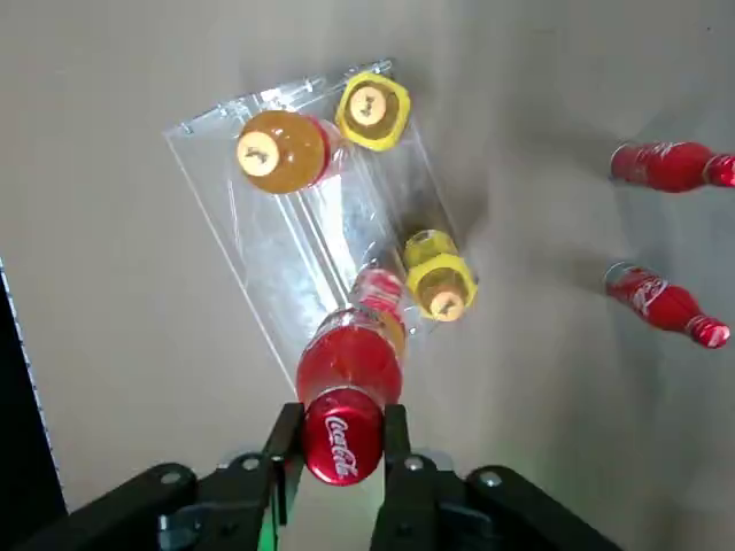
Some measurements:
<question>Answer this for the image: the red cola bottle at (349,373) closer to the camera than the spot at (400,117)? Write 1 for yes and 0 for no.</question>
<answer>1</answer>
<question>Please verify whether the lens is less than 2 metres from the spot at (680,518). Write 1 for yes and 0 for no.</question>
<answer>1</answer>
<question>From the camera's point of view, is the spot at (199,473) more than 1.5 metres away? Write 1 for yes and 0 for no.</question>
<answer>0</answer>
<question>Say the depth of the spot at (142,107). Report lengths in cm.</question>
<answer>Roughly 57.9 centimetres</answer>
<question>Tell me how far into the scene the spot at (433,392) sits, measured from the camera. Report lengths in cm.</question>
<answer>Roughly 66.4 centimetres</answer>
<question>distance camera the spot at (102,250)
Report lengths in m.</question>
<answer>Roughly 0.642 metres</answer>
